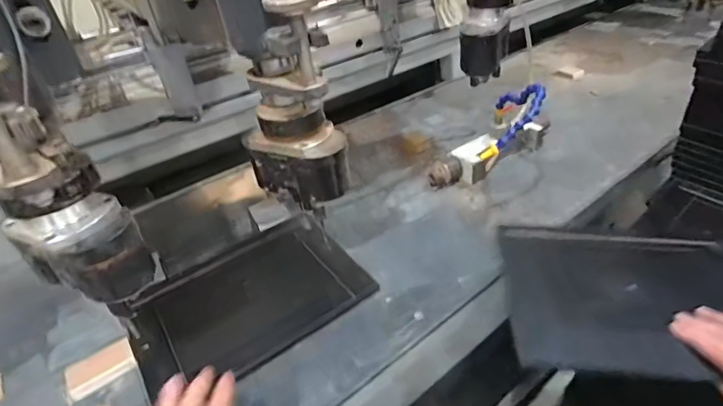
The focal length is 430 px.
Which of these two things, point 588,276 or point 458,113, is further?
point 458,113

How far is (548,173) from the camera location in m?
0.768

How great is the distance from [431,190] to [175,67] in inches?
18.24

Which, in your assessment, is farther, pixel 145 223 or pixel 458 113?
pixel 458 113

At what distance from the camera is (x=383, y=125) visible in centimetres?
97.7

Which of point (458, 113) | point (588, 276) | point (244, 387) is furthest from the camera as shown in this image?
point (458, 113)

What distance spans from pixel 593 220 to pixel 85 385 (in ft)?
3.085

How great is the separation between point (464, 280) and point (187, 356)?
1.200 ft

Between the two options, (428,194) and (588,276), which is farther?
(428,194)

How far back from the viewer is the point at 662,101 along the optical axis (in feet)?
3.253

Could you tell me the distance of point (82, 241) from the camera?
44.9 centimetres

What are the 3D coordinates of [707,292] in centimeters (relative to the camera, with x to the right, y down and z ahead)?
(40.6, 10.5, 47.9)

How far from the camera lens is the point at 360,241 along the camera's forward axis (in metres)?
0.710

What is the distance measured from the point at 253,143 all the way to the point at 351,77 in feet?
1.412

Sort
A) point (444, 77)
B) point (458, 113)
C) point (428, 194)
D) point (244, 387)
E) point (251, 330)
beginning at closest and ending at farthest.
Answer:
point (244, 387) < point (251, 330) < point (428, 194) < point (458, 113) < point (444, 77)

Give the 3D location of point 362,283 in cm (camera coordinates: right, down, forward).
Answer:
(0.4, 11.1, 60.8)

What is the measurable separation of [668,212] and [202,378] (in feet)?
2.331

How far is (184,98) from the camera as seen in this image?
73.9 centimetres

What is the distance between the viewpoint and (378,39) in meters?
0.923

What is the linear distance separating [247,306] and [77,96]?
1.392ft

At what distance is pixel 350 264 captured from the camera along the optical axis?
63.1 centimetres

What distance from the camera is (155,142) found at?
0.793 metres

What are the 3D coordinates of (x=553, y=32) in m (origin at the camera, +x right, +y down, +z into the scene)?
(0.640, -0.568, 1.370)
